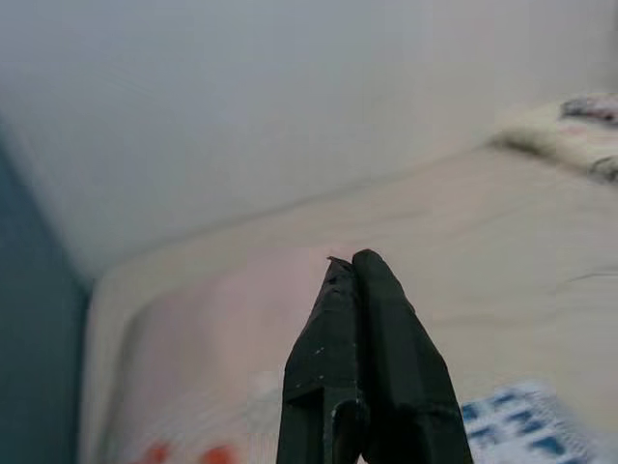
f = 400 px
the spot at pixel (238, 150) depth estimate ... 0.92 meters
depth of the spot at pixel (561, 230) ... 0.84 meters
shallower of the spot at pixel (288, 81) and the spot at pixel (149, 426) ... the spot at pixel (149, 426)
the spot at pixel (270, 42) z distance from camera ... 0.86 meters
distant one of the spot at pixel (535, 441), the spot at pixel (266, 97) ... the spot at pixel (266, 97)
